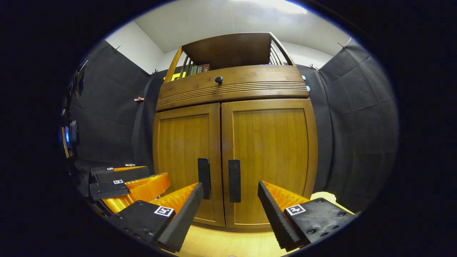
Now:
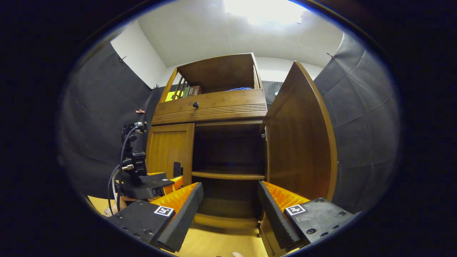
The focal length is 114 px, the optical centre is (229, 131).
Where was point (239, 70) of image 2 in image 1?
[255, 48]
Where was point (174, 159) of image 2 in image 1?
[195, 150]
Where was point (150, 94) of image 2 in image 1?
[149, 80]
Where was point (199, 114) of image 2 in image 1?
[225, 92]
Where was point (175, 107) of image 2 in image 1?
[188, 85]
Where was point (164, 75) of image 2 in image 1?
[163, 60]
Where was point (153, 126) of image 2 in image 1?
[159, 111]
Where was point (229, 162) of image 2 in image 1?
hidden
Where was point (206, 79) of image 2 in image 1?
[216, 57]
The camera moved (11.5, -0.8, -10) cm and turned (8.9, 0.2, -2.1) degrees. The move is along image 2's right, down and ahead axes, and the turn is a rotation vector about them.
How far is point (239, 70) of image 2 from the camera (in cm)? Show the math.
Match in image 1: (255, 48)
Lens distortion: too large to triangulate
Estimated depth ~ 74.3 cm
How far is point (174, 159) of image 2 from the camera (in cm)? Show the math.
Match in image 1: (195, 150)
Lens distortion: too large to triangulate
Estimated depth ~ 41.8 cm
